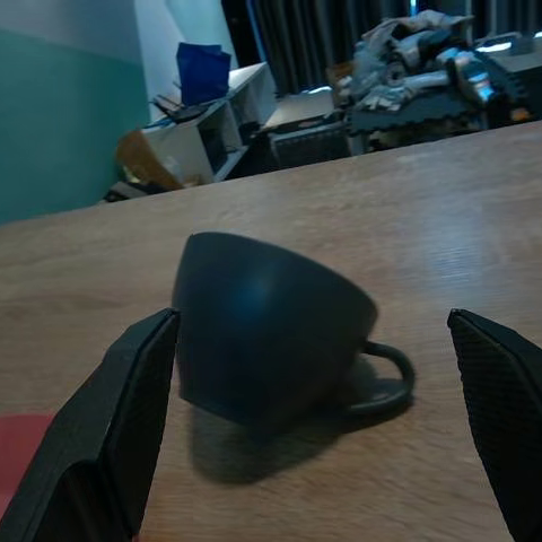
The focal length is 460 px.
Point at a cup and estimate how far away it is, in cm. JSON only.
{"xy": [286, 343], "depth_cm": 17.1}
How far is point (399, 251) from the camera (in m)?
0.29
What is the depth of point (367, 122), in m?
1.57
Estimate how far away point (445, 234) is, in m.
0.29
